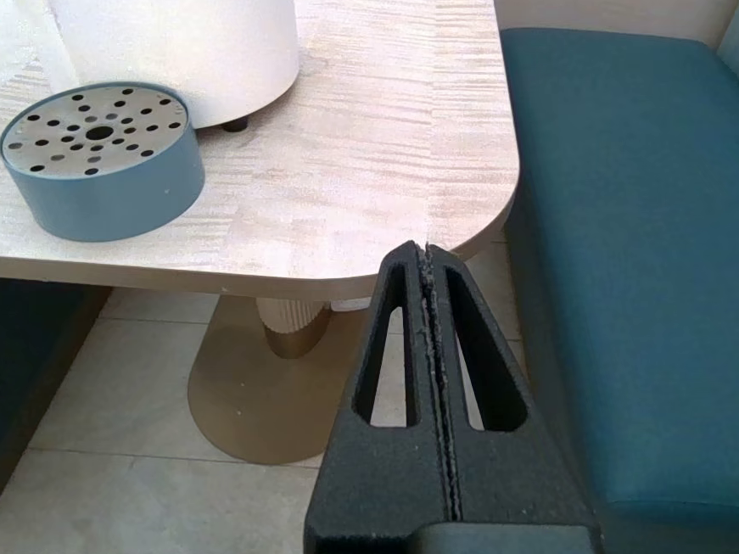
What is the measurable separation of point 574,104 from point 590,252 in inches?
14.97

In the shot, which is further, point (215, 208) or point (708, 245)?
point (708, 245)

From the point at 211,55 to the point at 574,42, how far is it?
3.101ft

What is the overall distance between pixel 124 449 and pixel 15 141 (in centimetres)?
78.9

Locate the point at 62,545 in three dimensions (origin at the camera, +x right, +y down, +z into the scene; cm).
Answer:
(-49.5, 43.3, 86.4)

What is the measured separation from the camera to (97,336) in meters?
1.156

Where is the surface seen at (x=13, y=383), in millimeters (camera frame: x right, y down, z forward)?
(-603, 181, 913)

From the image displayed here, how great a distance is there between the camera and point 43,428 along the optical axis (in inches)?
39.62

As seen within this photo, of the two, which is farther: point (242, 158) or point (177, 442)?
point (177, 442)

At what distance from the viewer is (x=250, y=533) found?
34.11 inches

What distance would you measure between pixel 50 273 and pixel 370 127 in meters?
0.239

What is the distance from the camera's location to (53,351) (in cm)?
101.6

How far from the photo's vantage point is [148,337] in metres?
1.147

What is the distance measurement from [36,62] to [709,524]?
2.446ft

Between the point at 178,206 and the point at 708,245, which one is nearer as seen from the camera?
the point at 178,206

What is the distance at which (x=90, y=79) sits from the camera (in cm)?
39.8

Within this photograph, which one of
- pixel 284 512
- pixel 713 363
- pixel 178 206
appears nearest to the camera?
pixel 178 206

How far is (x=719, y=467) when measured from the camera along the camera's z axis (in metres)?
0.474

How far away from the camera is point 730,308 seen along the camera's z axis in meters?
0.598

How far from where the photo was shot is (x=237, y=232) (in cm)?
34.1

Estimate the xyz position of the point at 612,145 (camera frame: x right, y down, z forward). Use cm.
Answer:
(37.4, -20.3, 84.2)

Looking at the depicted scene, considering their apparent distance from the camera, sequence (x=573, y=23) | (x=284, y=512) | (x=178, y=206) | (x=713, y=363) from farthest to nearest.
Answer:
(x=573, y=23) → (x=284, y=512) → (x=713, y=363) → (x=178, y=206)

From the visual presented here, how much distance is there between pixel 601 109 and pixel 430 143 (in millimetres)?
661
